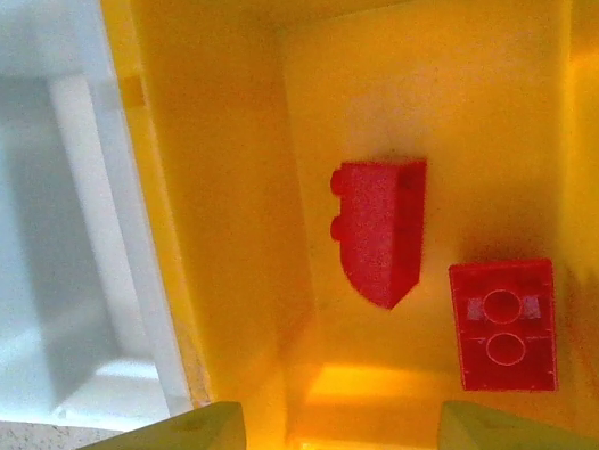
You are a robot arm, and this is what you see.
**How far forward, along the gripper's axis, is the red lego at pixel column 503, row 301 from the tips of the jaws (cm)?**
5.9

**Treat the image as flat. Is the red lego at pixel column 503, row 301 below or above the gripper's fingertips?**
above

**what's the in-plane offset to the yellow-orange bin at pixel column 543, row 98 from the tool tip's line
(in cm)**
right by 6.7; up by 5.5

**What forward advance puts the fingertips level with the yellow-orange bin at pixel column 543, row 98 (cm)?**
8.6

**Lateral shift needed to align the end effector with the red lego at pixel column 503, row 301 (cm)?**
right by 5.5

